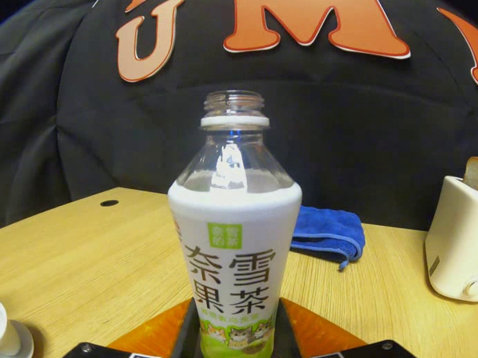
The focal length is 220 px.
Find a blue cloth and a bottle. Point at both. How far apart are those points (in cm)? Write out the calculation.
Blue cloth: at (329, 233), depth: about 31.6 cm
Bottle: at (234, 193), depth: about 7.6 cm
Offset across the image: about 15.6 cm
Depth offset = 31.6 - 7.6 = 24.0 cm
Total distance = sqrt(offset across the image^2 + depth offset^2) = sqrt(15.6^2 + 24.0^2) = 28.6 cm
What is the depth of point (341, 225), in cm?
33.9
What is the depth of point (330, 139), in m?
0.397
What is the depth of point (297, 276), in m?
0.277
